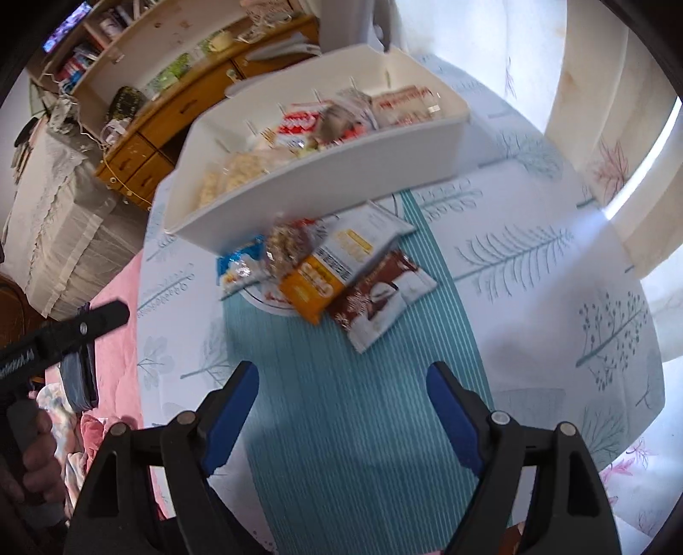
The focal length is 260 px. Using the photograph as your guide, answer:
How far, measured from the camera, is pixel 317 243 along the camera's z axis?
0.25m

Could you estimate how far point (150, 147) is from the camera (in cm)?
76.3

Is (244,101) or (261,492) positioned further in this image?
(244,101)

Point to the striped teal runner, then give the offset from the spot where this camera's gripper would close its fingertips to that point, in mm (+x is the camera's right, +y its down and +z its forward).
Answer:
[363, 427], offset (15, 71, 62)

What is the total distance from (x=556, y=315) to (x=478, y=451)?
0.18 metres

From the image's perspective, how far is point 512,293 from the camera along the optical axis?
18.8 cm

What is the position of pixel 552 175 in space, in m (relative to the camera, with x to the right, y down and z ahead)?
(0.238, -0.135, 0.203)

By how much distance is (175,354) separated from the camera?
0.27 meters

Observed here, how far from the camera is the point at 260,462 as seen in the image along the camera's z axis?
0.20m

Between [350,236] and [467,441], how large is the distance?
18.6 centimetres

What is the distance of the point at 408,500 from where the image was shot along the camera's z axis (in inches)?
6.32

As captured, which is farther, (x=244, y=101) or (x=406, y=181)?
(x=244, y=101)

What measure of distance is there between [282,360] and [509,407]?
0.20 m

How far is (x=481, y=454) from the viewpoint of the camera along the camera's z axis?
0.06 m

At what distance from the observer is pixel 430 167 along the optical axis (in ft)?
0.69

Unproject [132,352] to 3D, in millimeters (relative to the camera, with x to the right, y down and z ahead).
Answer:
(-519, 145, 479)

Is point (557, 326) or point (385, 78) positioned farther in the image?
point (385, 78)

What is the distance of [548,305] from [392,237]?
0.504 feet
